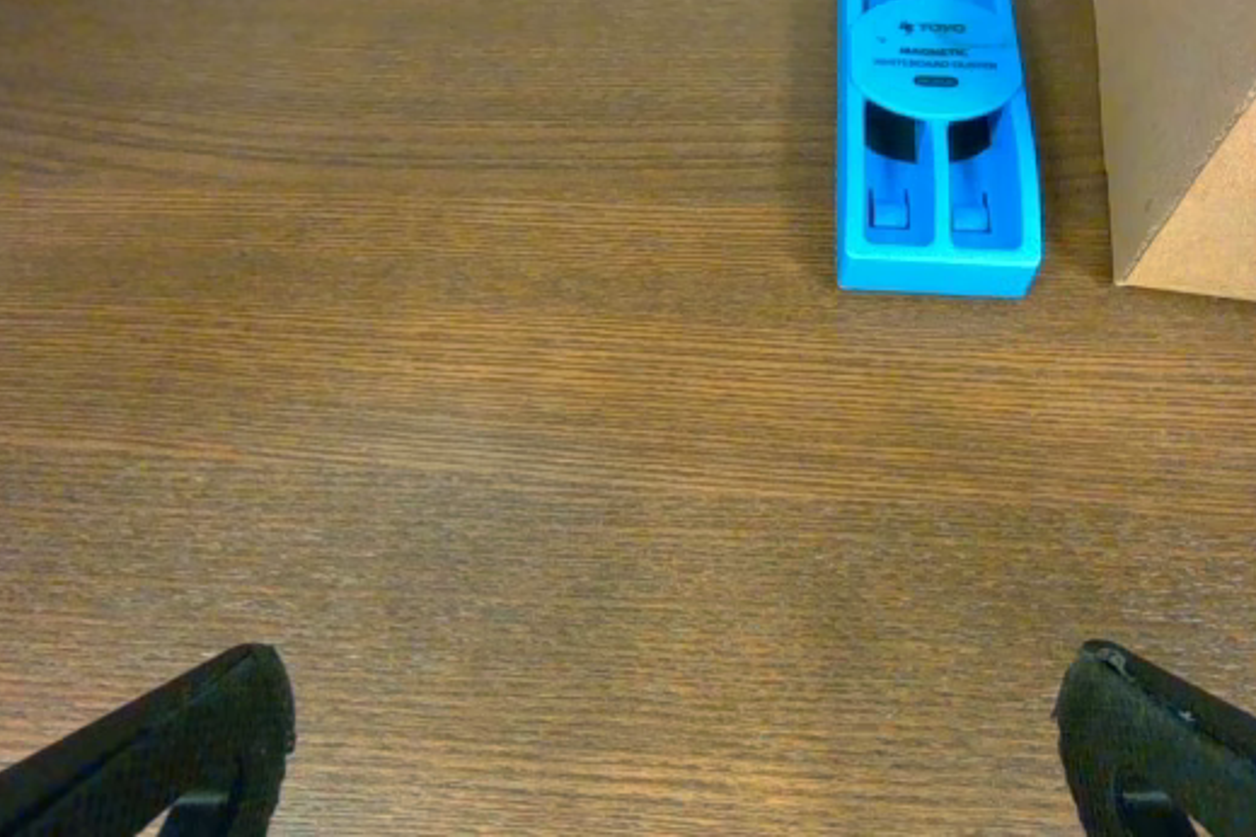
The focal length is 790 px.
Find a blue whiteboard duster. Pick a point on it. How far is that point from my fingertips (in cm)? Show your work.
Where the fingertips would meet: at (677, 682), depth: about 9.5 cm
Blue whiteboard duster: at (937, 146), depth: about 22.2 cm
Ahead = object depth - fingertip depth = 22.2 - 9.5 = 12.7 cm
Right of the fingertips: about 7.3 cm
Down from the fingertips: about -10.7 cm
Straight-line distance = sqrt(ahead^2 + right^2 + down^2) = sqrt(12.7^2 + 7.3^2 + (-10.7)^2) = 18.1 cm
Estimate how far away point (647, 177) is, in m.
0.254
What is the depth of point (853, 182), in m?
0.218
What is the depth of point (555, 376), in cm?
22.0
